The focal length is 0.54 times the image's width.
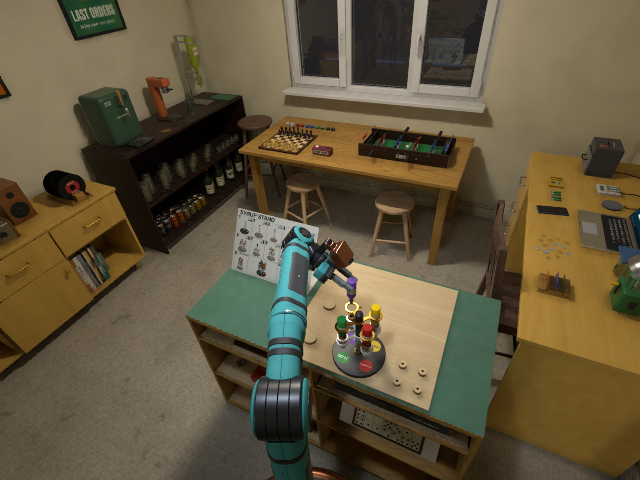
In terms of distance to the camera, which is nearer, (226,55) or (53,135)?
(53,135)

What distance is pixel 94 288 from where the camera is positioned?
2614mm

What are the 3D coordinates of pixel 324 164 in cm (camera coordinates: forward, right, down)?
(259.0, 3.3, -54.8)

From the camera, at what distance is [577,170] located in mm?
2289

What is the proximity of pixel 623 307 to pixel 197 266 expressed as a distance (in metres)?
2.675

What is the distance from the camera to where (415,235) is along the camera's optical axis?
306.1cm

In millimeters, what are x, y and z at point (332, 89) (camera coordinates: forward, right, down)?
(3146, 110, -1325)

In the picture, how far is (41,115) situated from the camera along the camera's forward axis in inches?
95.37

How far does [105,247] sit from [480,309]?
2.916m

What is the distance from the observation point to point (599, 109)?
2381 mm

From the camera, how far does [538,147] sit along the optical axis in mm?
2679

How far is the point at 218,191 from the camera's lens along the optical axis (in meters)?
3.664

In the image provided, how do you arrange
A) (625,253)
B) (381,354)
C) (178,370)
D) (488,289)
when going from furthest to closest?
(178,370), (488,289), (625,253), (381,354)

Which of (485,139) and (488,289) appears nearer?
(488,289)

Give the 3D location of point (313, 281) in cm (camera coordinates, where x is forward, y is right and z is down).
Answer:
(163.4, -3.0, 19.0)

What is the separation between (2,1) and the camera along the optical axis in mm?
2108

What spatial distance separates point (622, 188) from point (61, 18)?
3719 millimetres

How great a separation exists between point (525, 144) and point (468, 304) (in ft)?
6.022

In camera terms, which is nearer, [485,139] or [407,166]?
[407,166]

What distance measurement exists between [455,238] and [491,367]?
1.877 m

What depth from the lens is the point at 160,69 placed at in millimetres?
3159

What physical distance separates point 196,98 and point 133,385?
8.571ft

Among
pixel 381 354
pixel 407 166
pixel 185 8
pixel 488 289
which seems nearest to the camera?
pixel 381 354
